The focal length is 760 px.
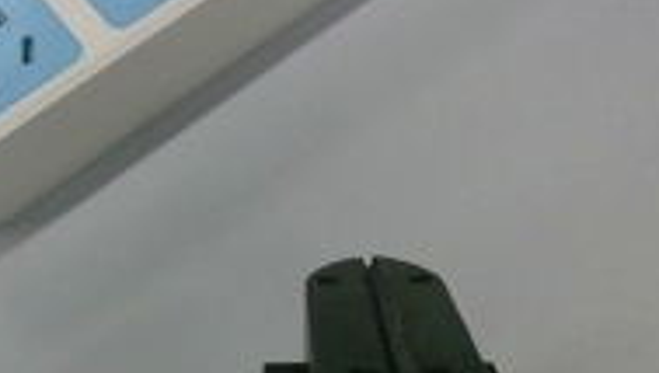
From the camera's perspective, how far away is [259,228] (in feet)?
0.61

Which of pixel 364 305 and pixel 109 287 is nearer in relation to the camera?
pixel 364 305

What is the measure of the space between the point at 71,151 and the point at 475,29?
0.11 m

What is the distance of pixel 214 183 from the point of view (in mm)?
192

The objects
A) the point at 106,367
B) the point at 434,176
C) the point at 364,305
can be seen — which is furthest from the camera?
the point at 434,176

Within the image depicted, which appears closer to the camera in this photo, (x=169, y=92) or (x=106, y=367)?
(x=106, y=367)

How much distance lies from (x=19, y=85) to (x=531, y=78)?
0.415 feet

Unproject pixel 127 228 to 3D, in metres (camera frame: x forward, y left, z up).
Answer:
(0.187, 0.050, -0.011)

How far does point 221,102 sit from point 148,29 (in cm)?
3.3

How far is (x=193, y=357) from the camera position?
0.17m

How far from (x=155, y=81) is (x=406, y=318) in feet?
0.37

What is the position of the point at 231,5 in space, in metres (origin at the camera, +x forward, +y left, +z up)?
(0.188, 0.024, 0.043)

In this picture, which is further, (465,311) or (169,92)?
(169,92)

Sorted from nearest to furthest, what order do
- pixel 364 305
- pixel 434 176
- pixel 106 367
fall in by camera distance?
pixel 364 305, pixel 106 367, pixel 434 176

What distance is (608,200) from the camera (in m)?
0.18

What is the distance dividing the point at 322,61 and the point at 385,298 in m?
0.11

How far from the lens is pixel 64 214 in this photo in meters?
0.19

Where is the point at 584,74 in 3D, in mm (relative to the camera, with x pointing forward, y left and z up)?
(203, -66, 29)

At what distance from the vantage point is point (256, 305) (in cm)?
17.6

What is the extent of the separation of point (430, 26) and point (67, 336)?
0.12 metres

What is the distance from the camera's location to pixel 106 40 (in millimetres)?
176

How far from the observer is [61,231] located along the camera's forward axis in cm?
18.8

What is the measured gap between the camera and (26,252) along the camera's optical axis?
0.18m
